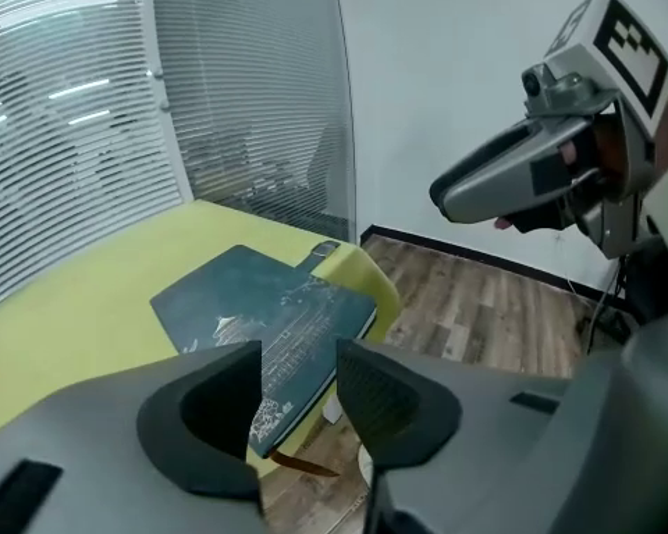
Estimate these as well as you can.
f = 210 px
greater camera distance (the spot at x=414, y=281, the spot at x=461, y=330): the spot at x=414, y=281
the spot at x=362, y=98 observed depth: 110.8 centimeters
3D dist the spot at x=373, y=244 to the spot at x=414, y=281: 51.7 centimeters
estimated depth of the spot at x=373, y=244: 173.1 centimeters
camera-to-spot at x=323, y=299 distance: 19.2 centimeters
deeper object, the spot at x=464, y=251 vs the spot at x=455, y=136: the spot at x=464, y=251
